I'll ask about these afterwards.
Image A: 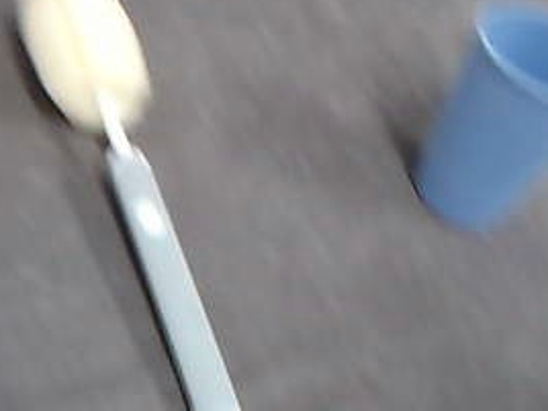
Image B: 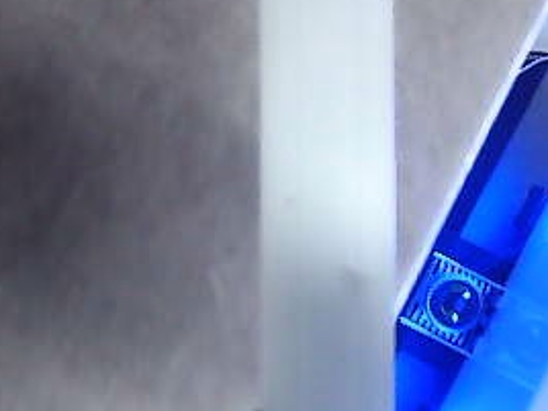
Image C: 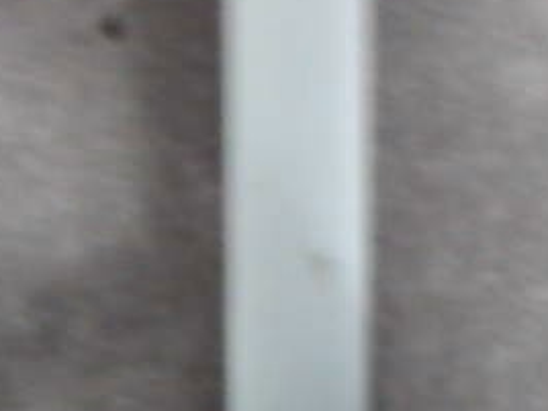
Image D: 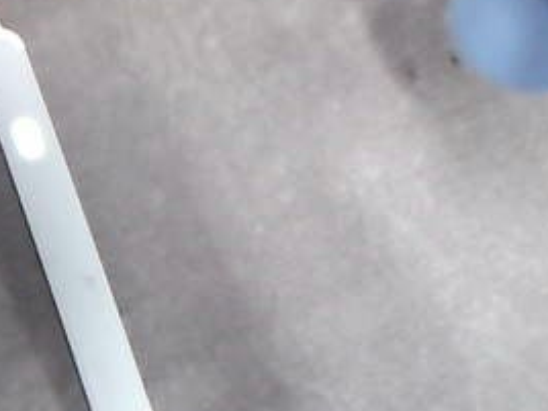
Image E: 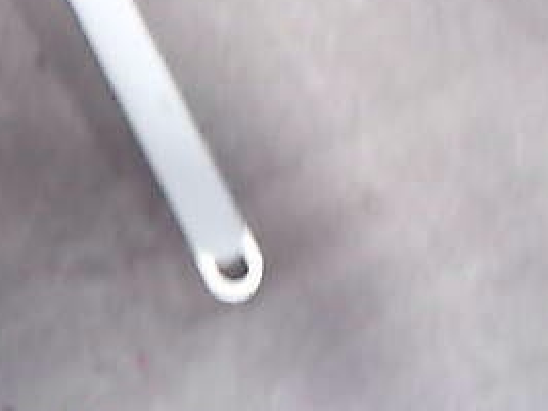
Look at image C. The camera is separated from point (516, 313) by 5.6 inches.
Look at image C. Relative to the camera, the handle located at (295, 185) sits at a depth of 4.8 inches.
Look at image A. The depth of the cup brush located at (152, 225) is 16.5 inches.
